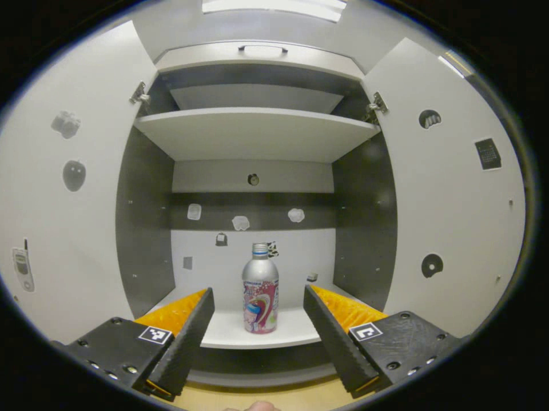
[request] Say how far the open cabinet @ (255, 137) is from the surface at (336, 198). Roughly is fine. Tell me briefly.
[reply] Roughly 12 inches.
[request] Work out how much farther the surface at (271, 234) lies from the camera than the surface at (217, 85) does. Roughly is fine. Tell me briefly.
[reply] The surface at (271, 234) sits 6 inches further back.
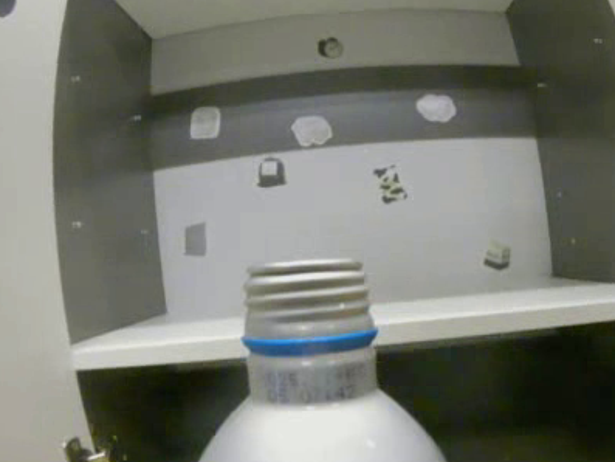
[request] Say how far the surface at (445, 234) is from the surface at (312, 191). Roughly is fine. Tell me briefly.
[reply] Roughly 7 inches.
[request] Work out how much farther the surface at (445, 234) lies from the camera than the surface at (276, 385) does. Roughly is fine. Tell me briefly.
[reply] The surface at (445, 234) sits 19 inches further back.
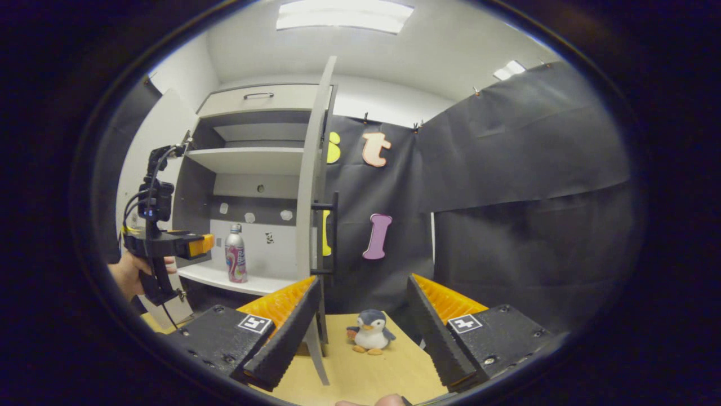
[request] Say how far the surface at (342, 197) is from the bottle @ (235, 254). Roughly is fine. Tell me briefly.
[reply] Roughly 25 inches.
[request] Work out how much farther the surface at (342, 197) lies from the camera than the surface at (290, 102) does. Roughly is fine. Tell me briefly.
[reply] The surface at (342, 197) sits 19 inches further back.
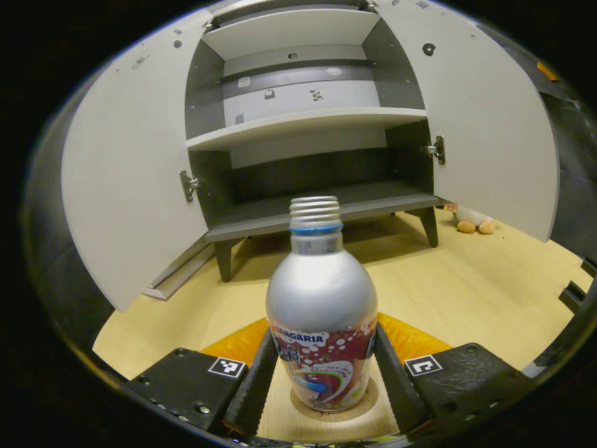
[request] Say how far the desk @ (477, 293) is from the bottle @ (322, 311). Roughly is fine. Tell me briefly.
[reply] Roughly 11 inches.
